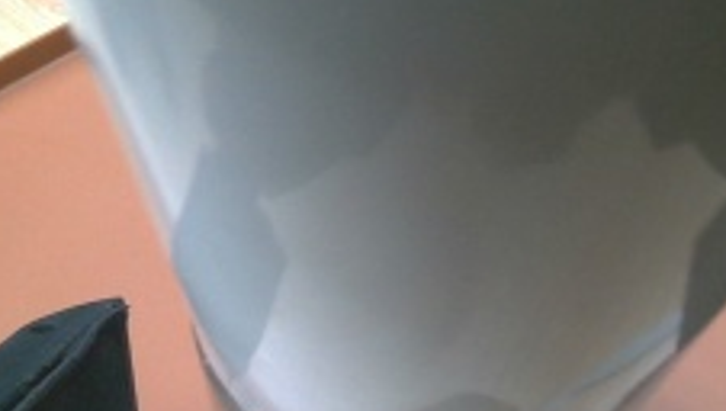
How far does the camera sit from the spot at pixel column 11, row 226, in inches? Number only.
7.7
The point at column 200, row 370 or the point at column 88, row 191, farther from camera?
point at column 88, row 191
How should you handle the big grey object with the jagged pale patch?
Gently, with a light, even grip
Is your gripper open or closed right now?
I can't tell for sure, because only one dark finger is clearly in view.
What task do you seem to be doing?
Perhaps reaching for or moving something; it's unclear
